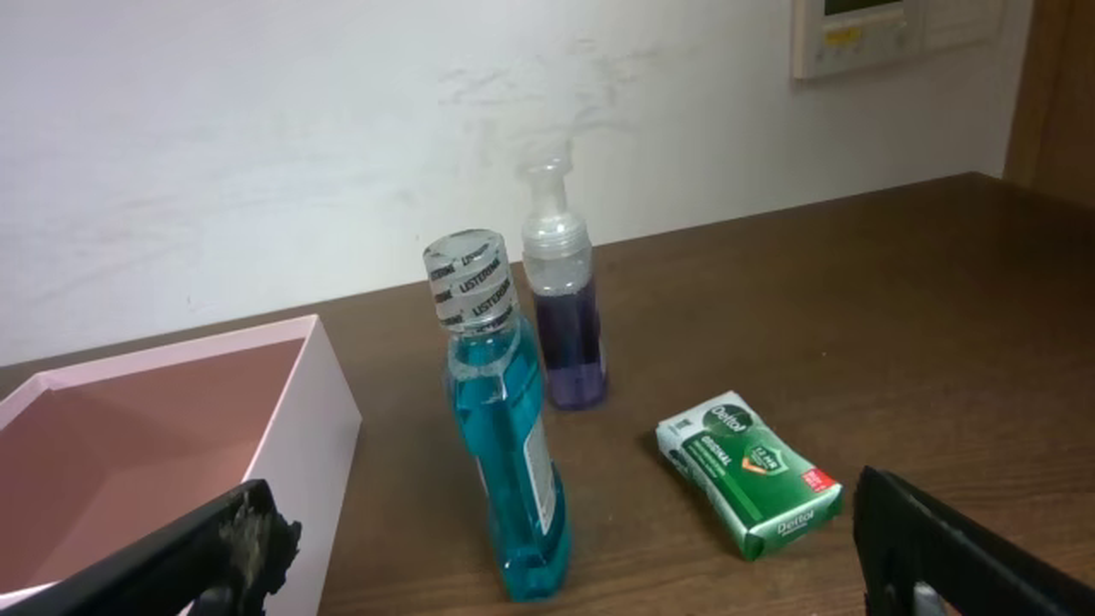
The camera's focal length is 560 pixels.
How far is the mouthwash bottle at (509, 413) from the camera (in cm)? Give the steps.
Actual size ≈ 3.3 cm
Opposite edges: (459, 423), (540, 408)
Apparent size = √((540 - 459)² + (423 - 408)²) = 82 px
Distance = focal length · actual size / apparent size = 560 · 3.3 / 82 = 22.5 cm
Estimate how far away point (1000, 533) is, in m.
0.26
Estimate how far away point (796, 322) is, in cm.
43.7
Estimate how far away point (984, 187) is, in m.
0.61
